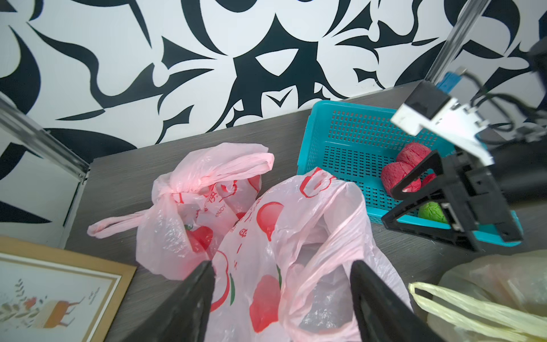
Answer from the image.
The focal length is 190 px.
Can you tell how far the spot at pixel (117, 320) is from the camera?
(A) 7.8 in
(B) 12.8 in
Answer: B
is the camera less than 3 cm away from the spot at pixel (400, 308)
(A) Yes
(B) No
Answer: B
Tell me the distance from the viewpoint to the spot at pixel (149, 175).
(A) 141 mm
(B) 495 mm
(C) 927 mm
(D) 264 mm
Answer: B
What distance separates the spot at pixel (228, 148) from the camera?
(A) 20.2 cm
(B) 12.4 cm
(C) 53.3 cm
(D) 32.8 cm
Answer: D
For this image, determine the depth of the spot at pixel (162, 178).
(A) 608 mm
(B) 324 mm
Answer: B
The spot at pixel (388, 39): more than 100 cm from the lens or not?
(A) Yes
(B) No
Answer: B
